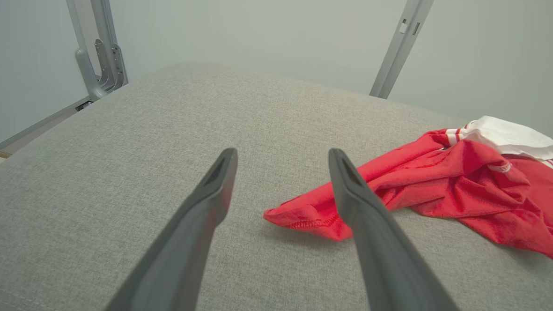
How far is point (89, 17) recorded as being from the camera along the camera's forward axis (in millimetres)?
670

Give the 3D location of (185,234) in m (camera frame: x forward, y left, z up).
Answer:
(0.069, 0.027, -0.024)

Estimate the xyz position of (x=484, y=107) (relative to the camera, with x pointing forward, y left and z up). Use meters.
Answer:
(0.744, -0.702, 0.163)

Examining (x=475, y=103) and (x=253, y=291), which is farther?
(x=475, y=103)

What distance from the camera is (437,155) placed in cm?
26.4

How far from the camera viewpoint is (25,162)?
0.715 feet

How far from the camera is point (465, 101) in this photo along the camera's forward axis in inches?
29.42

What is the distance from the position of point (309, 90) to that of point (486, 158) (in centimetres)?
29.0

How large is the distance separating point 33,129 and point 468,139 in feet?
3.107

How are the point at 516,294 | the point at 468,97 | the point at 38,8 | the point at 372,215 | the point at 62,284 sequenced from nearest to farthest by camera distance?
1. the point at 372,215
2. the point at 62,284
3. the point at 516,294
4. the point at 38,8
5. the point at 468,97

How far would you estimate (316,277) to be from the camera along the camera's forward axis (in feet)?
0.611

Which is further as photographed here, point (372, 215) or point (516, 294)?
point (516, 294)

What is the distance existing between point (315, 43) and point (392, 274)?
757mm

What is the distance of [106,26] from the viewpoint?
713 mm

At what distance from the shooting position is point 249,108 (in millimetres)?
341

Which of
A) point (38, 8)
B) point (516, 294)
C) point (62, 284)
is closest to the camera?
point (62, 284)

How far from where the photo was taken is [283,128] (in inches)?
12.31

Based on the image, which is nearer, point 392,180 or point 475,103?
point 392,180

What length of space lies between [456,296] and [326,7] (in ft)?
2.316

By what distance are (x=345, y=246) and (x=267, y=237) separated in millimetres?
69

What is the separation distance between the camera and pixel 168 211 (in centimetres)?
20.4

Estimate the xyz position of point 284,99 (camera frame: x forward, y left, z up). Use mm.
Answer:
(382, -15, 94)

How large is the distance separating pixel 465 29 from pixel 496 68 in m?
0.166
